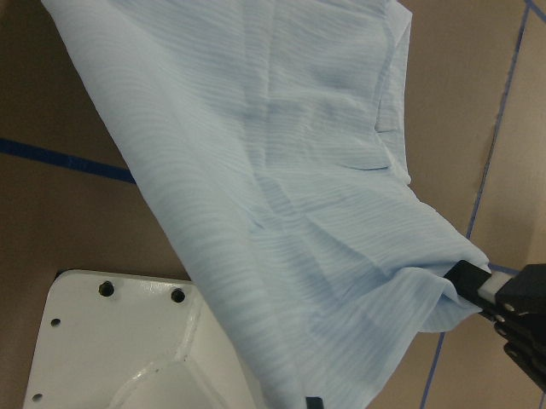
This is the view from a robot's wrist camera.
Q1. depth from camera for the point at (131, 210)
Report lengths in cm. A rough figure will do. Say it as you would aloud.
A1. Thirty-four centimetres

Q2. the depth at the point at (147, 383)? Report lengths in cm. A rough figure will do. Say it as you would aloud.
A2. Thirty-six centimetres

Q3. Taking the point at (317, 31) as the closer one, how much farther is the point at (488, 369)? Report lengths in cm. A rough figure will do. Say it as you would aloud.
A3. Twenty-nine centimetres

